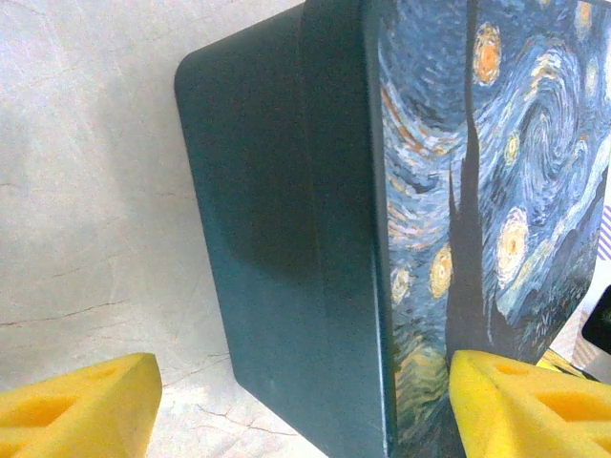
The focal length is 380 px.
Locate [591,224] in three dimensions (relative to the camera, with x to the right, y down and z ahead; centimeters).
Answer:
(12.9, -0.2, 16.5)

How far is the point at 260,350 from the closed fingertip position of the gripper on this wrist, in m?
0.026

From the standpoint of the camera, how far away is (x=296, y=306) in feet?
0.296

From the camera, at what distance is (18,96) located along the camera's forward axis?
88 mm

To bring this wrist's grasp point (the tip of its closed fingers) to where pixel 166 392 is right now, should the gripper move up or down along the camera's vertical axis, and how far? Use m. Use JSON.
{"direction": "down", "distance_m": 0.019}

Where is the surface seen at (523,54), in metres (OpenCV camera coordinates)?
(0.055, -0.043, 0.091)

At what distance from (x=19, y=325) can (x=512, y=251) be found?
134 millimetres

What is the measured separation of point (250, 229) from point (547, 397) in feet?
0.238

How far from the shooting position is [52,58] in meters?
0.091

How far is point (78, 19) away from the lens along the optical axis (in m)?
0.094

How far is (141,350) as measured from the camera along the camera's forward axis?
0.116 metres

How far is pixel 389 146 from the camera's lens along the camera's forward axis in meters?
0.062

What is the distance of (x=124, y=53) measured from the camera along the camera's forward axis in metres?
0.102

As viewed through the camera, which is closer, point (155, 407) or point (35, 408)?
point (35, 408)

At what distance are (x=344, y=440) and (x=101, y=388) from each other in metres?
0.056

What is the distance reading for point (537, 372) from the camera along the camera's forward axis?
76 millimetres

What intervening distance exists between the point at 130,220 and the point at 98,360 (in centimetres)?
4.2

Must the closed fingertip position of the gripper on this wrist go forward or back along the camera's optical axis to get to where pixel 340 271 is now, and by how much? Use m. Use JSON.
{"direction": "back", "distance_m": 0.019}

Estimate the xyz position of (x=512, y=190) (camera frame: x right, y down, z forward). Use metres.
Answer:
(0.057, -0.011, 0.099)

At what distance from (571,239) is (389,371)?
0.387 ft

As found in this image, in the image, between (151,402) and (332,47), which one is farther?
(151,402)

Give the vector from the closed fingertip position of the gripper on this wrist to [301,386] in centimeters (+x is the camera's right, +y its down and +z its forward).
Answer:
(0.0, 0.7, 0.7)

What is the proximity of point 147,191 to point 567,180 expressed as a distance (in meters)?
0.141

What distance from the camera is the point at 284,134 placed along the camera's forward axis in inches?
2.98

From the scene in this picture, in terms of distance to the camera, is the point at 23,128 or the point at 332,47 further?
the point at 23,128
